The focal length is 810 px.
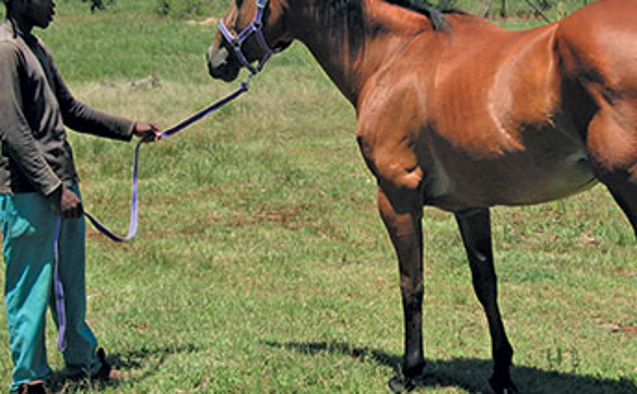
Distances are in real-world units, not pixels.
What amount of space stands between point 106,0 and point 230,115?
56206 millimetres

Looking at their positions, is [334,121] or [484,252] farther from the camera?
[334,121]

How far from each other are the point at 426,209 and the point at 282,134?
6186 millimetres

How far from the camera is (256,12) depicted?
516cm

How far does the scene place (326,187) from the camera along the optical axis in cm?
1160

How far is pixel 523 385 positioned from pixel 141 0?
68121mm

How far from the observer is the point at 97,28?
39950 mm

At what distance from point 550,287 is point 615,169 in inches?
155

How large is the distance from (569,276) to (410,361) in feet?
11.2

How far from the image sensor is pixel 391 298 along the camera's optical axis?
6.96 m

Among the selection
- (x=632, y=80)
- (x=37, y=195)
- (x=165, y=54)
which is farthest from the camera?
(x=165, y=54)

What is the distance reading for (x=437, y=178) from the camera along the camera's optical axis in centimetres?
459

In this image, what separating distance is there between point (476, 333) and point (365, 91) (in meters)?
2.23

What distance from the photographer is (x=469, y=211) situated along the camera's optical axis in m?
4.79

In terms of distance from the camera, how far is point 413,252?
476cm

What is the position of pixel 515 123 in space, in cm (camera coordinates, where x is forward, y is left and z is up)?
(402, -100, 37)

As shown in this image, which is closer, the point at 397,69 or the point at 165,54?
the point at 397,69

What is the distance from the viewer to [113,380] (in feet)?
16.0

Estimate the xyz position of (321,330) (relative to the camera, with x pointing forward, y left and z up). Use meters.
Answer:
(5.98, -0.03, -0.98)

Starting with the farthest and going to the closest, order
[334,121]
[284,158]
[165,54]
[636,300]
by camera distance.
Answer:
1. [165,54]
2. [334,121]
3. [284,158]
4. [636,300]

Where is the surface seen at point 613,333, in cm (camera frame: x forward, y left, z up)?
(601, -225, -104)

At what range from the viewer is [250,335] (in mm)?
5726

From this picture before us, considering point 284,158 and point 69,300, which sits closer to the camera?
point 69,300
